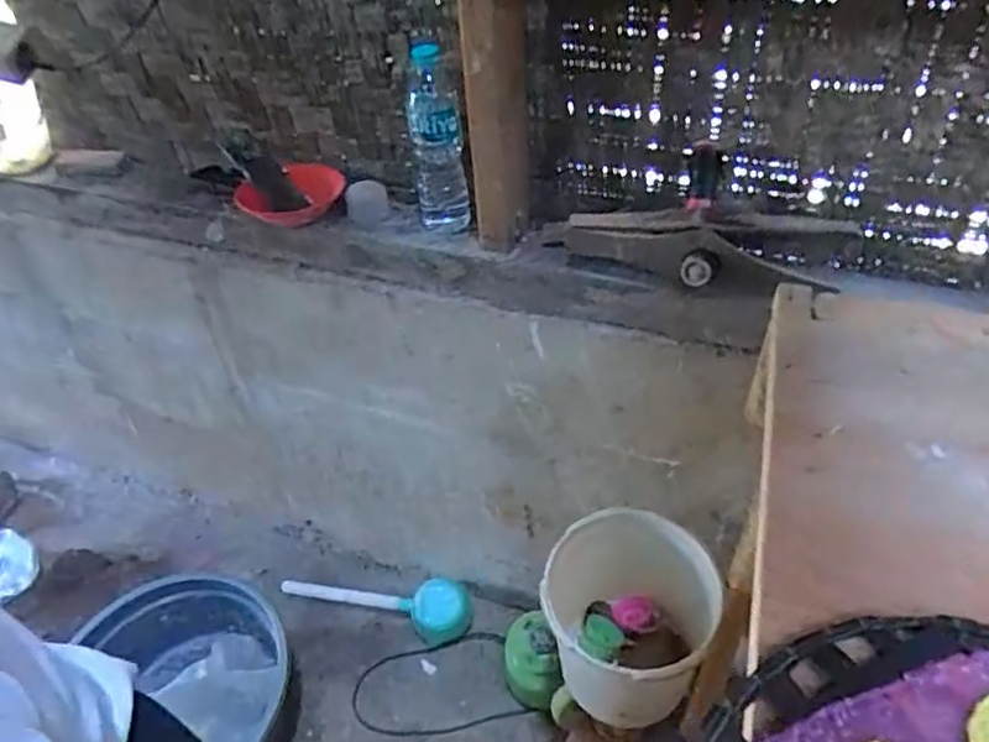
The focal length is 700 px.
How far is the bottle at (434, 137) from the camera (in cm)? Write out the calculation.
Endpoints: (423, 40), (448, 233)
Real size ≈ 25.2 cm
Size in pixels = sqrt((448 - 423)^2 + (233 - 40)^2) = 195 px
Depth = focal length * real size / size in pixels = 700 * 25.2 / 195 = 90.5 cm
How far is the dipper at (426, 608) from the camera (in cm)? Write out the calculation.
Endpoints: (281, 591), (466, 588)
Real size ≈ 36.0 cm
Size in pixels = sqrt((466 - 281)^2 + (591 - 588)^2) = 185 px
Depth = focal length * real size / size in pixels = 700 * 36.0 / 185 = 136.2 cm
